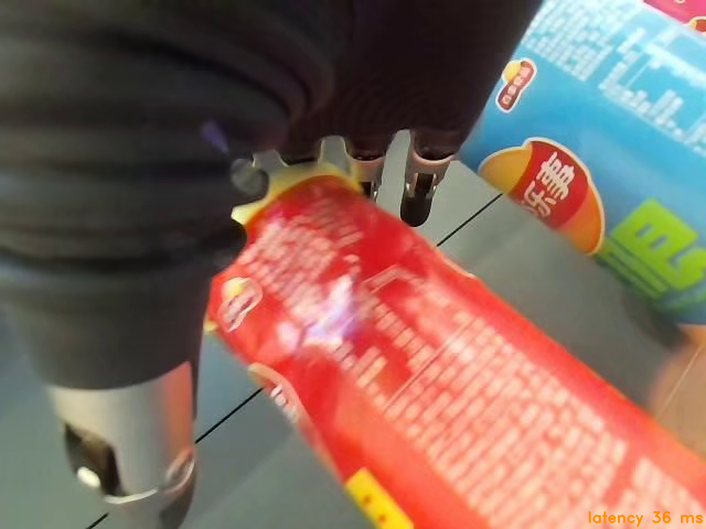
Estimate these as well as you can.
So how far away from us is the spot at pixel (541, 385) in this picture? 88 mm
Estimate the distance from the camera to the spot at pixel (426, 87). 71 mm
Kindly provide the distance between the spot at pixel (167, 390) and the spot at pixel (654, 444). 115 mm
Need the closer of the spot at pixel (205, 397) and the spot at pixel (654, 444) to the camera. The spot at pixel (654, 444)
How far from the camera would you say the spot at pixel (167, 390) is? 62 mm
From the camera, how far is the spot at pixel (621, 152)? 119 mm
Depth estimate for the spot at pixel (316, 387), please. 90 mm
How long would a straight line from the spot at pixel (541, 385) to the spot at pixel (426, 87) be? 76 mm
